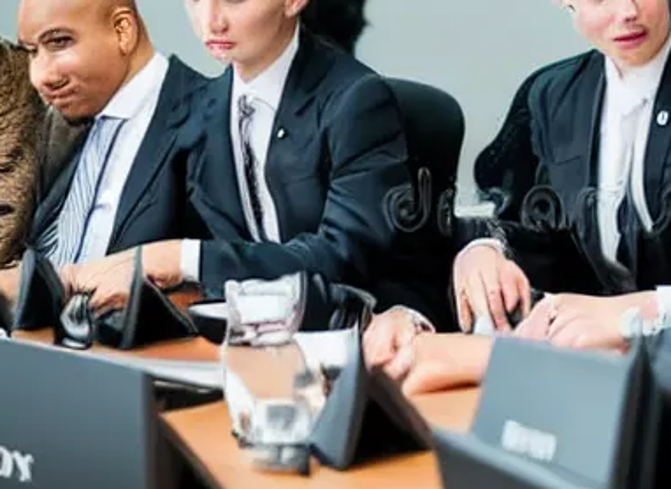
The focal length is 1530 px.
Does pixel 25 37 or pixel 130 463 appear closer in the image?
pixel 130 463

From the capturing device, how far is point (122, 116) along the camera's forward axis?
9.20 ft

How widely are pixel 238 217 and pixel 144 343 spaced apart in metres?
0.57

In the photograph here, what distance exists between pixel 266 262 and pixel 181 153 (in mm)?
355

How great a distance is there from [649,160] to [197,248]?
74 cm

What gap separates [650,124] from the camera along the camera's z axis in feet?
7.87

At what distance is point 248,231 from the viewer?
269 cm

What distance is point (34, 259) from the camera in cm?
220

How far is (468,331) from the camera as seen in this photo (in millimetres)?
2300

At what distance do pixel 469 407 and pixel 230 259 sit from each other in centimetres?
78

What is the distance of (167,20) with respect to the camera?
3717mm

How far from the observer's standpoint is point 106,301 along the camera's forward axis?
2.30 meters

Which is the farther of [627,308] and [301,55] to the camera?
[301,55]

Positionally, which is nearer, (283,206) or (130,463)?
(130,463)

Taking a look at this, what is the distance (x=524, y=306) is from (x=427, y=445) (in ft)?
2.27

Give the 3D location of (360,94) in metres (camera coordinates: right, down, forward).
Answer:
(0.04, -0.25, 2.57)

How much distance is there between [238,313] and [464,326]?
63cm

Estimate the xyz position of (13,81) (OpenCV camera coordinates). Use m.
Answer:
(-0.61, -0.31, 2.90)

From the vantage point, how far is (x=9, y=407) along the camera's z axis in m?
1.43

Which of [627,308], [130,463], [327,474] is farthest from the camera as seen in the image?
[627,308]

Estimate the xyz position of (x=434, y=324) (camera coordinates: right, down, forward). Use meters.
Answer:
(0.17, 0.14, 2.69)

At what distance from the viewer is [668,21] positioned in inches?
94.5

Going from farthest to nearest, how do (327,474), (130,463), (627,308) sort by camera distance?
(627,308) > (327,474) > (130,463)
